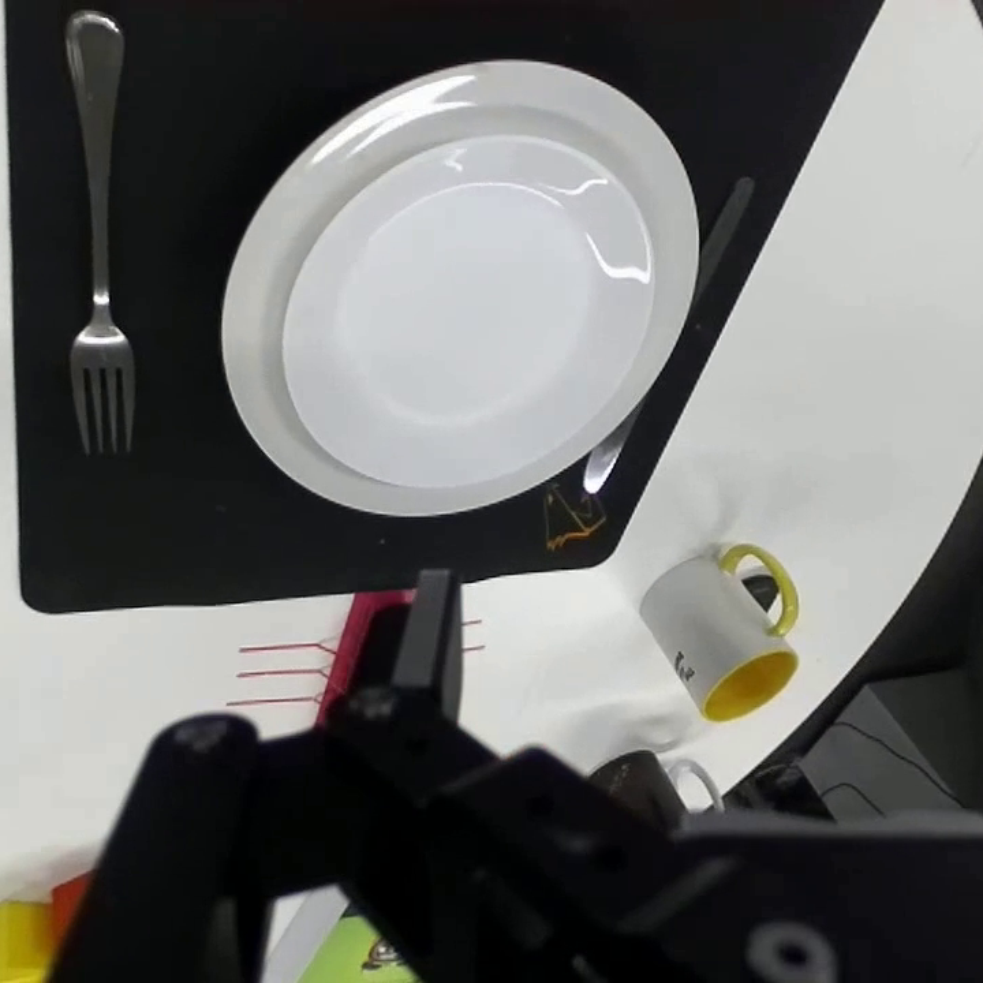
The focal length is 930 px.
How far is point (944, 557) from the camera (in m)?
2.590
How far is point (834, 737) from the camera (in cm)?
283.2
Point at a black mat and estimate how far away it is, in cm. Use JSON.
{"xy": [142, 548], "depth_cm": 48.9}
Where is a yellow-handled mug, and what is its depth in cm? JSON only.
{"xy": [709, 630], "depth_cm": 67.0}
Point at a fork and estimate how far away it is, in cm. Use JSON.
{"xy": [100, 261], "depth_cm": 37.8}
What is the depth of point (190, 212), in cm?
38.4
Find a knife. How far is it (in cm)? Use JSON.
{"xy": [722, 231], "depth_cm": 50.6}
